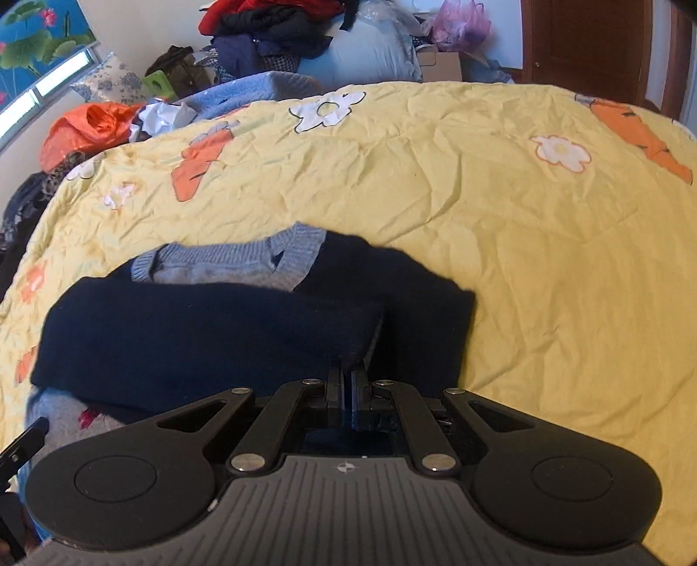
(1) Which is closer to the camera if you compare pixel (380, 180) and pixel (367, 88)?
Solution: pixel (380, 180)
(2) What's the distance to pixel (286, 48) from the camera position? Answer in inches.
Solution: 43.4
(3) Is pixel (187, 365) or is the grey ribbed neckline @ (244, 257) the farther one from the camera?
Solution: grey ribbed neckline @ (244, 257)
